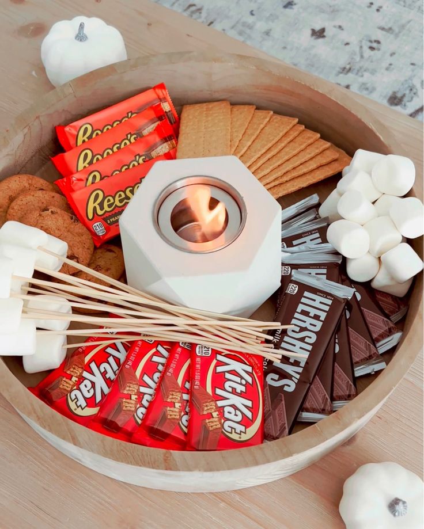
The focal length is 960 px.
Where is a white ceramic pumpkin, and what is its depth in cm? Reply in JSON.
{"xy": [80, 48], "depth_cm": 96.6}
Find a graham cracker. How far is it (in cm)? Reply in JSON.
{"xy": [312, 175], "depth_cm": 92.4}
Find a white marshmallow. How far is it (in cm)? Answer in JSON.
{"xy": [52, 307], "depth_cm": 78.8}
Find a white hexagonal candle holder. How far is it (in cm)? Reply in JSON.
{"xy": [203, 235], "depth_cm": 82.2}
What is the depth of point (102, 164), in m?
0.904
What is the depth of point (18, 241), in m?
0.787
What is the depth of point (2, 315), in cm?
73.6
